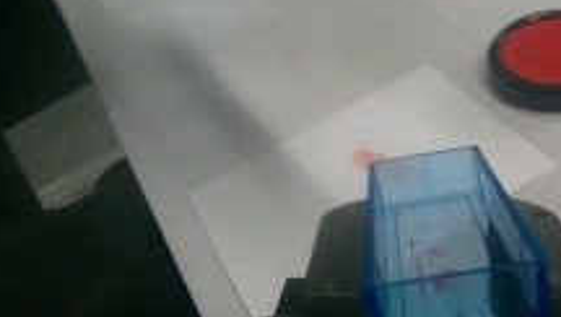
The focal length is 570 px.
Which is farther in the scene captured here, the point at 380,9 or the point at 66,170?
the point at 66,170

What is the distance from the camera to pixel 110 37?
0.430 metres

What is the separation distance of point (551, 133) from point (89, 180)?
1211 millimetres

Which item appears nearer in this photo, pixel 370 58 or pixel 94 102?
pixel 370 58

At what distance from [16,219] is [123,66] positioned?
0.213 m

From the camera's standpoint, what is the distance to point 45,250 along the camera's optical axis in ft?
1.099

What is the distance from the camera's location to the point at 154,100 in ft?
1.199

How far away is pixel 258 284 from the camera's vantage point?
246mm

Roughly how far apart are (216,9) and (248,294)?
241 millimetres

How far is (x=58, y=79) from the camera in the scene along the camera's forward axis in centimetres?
133.4

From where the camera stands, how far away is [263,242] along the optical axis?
10.29 inches

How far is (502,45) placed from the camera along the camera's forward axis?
0.290 metres

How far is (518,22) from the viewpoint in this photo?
11.72 inches

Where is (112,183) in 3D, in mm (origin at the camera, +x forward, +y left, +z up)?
(431, 117, -19)

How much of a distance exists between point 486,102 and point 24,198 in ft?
1.357

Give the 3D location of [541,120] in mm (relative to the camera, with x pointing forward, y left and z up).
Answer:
(261, -127, 19)

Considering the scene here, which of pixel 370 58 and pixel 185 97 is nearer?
pixel 370 58

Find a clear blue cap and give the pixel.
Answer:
(453, 248)
